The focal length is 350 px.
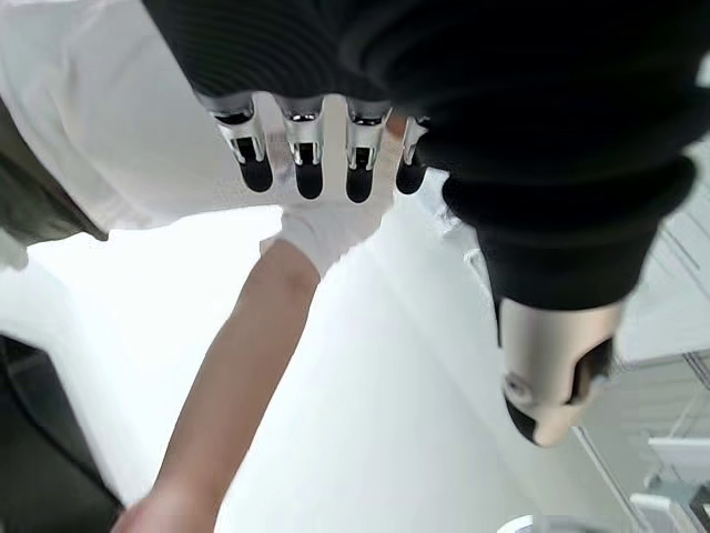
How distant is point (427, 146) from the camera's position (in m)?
0.064

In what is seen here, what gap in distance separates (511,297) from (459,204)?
23mm

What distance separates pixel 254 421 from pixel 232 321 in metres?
0.096

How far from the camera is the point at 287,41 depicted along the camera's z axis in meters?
0.068

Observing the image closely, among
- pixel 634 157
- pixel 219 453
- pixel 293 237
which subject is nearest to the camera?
pixel 634 157

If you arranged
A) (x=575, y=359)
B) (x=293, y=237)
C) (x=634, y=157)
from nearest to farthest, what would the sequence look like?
(x=634, y=157), (x=575, y=359), (x=293, y=237)

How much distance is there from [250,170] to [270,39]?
0.111 meters

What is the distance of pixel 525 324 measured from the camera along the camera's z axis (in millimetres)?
74

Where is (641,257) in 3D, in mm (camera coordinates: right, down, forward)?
(51, -5, 62)

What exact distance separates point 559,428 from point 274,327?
0.282 meters

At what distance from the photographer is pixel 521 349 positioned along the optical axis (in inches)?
3.12

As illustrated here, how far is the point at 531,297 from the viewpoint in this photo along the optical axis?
68 millimetres

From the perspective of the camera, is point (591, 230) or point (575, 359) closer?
point (591, 230)

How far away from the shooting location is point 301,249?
0.403 metres

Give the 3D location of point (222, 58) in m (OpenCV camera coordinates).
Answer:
(-0.030, -0.049, 0.075)

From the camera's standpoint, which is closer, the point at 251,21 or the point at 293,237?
the point at 251,21

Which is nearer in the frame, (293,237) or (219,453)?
(219,453)

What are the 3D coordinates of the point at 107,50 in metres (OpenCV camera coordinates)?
(-0.268, -0.248, 0.364)

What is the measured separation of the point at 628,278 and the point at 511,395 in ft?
0.172

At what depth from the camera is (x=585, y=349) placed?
0.075 m

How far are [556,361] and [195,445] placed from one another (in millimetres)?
291

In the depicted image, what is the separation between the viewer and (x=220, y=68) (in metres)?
0.077

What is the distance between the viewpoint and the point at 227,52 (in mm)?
73
